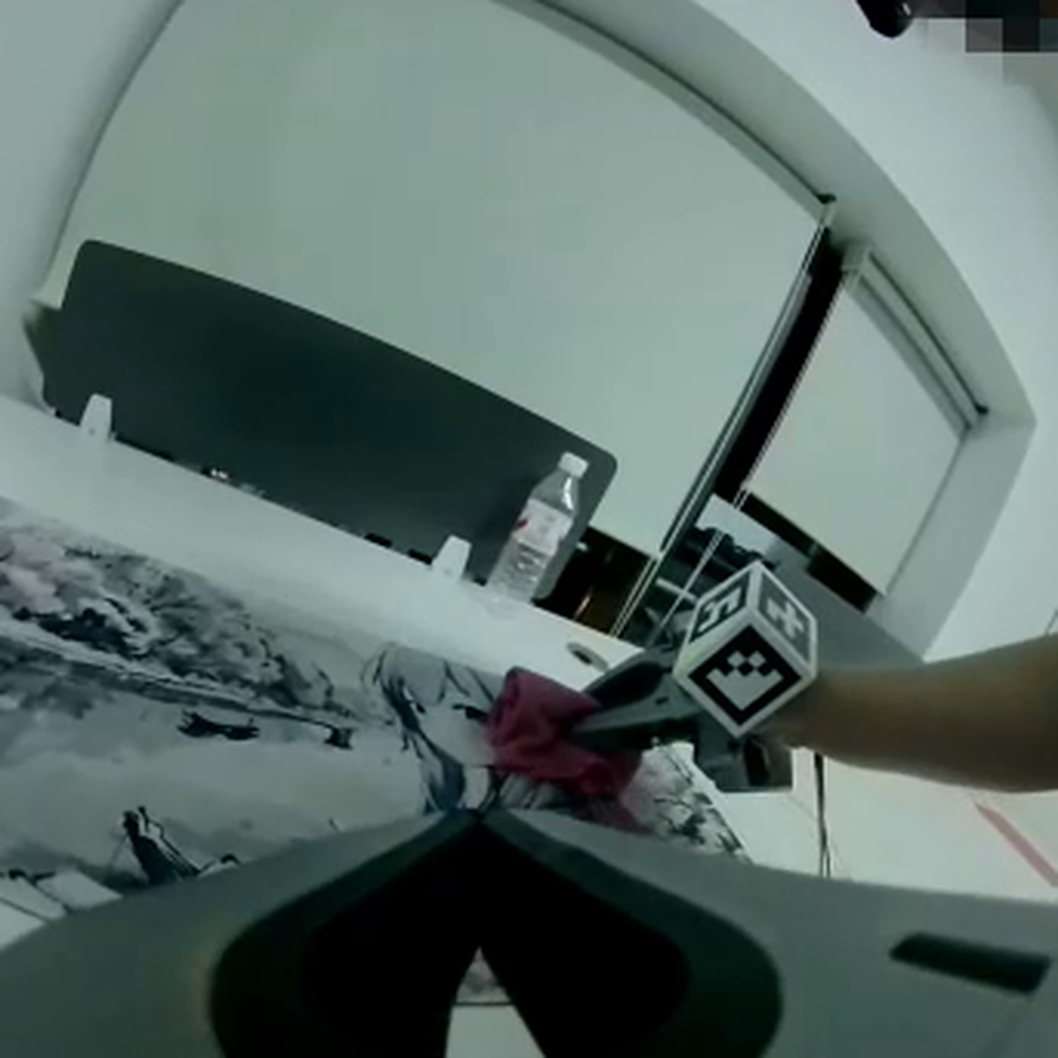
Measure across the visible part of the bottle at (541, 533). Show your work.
Physical size ≈ 20.3 cm
Edge pixels: (506, 601), (580, 462)
Size in pixels = √((580 − 506)² + (601 − 462)²) = 157 px
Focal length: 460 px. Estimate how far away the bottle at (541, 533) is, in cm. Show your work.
Distance from the camera = focal length × physical size / size in pixels = 460 × 20.3 / 157 = 59.5 cm
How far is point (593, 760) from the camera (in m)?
0.358
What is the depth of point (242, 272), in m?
0.621
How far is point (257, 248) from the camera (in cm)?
60.9
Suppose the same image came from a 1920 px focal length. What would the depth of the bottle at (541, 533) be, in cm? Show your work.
Distance from the camera = focal length × physical size / size in pixels = 1920 × 20.3 / 157 = 248.3 cm
